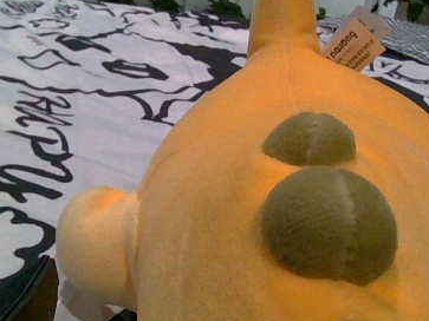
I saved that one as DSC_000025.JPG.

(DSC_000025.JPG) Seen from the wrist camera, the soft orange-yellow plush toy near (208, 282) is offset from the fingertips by 8 mm to the left.
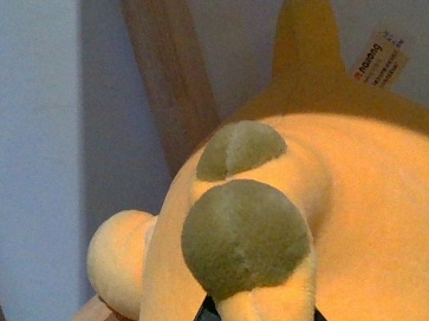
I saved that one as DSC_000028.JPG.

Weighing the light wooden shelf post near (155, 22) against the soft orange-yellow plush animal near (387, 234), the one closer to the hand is the soft orange-yellow plush animal.
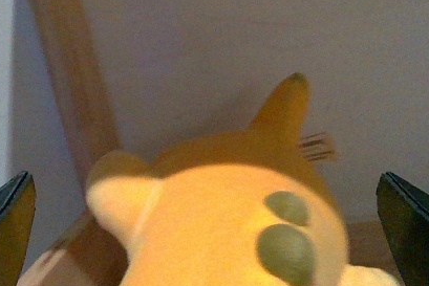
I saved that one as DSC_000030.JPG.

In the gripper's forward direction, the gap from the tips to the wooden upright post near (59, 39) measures 247 mm.
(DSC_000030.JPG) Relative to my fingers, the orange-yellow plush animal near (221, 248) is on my right.
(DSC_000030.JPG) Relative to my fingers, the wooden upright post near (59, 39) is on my left.
